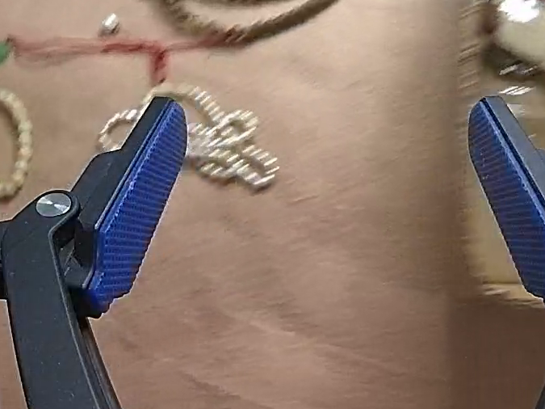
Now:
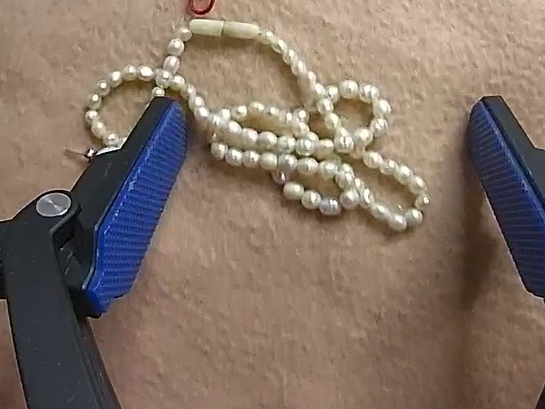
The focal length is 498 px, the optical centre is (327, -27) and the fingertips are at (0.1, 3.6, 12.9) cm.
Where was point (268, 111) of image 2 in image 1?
[194, 128]
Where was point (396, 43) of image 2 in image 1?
[261, 90]
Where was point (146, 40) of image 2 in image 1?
[132, 98]
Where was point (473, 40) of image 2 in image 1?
[305, 86]
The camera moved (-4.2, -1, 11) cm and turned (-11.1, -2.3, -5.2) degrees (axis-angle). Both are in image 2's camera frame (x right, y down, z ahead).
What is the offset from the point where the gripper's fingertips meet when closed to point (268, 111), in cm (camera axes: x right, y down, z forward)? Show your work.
Same point in image 1: (194, 128)
Lens distortion: too large to triangulate
Depth ≈ 11.4 cm
Right of the camera = (x - centre x) · depth / focal length = (268 - 327) · 11.4 / 498 = -1.4 cm
Down from the camera = (y - centre y) · depth / focal length = (111 - (-27)) · 11.4 / 498 = 3.2 cm
From the fingertips = (right, down, depth) - fingertips = (-1.4, 3.2, 11.4) - (0.1, 3.6, 12.9) = (-1.5, -0.4, -1.5) cm
Between the fingers? yes
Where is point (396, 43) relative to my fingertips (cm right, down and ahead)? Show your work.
Same point in image 1: (261, 90)
Lens distortion: small
Corrected for the turn = (261, 90) rotated by (11.1, 2.3, 5.2) degrees = (277, -14)
Parallax in x = 277 - 396 = -119 px
Pixels from centre = 277 - 327 = -50 px
Depth = (focal length · move right - pixels from centre · move ahead) / parallax = (498 · (-4.2) - (-50) · 11) / (-119) = (-2091.6 - (-550)) / (-119) = -1541.6 / (-119) = 13.0 cm
Right of the camera = (x - centre x) · depth / focal length = (396 - 327) · 13.0 / 498 = 1.8 cm
Down from the camera = (y - centre y) · depth / focal length = (43 - (-27)) · 13.0 / 498 = 1.8 cm
From the fingertips = (right, down, depth) - fingertips = (1.8, 1.8, 13.0) - (0.1, 3.6, 12.9) = (1.7, -1.8, 0.1) cm
Between the fingers? maybe
